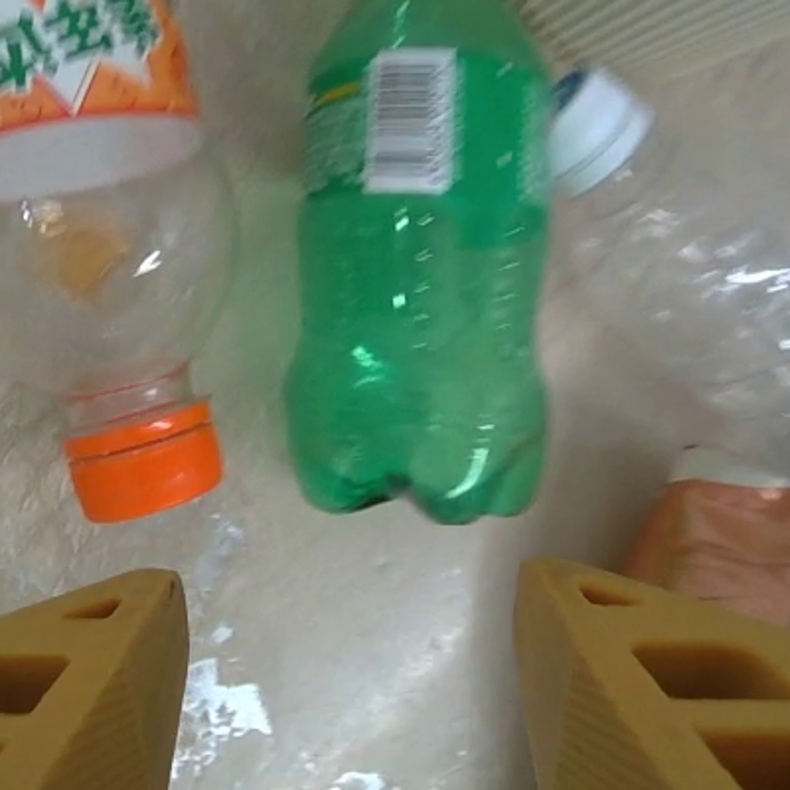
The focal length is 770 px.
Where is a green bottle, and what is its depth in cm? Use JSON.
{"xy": [413, 394], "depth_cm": 16.2}
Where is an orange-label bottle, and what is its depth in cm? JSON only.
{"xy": [22, 2], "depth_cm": 13.1}
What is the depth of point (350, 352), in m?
0.164
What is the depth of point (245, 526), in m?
0.197
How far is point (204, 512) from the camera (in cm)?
19.4
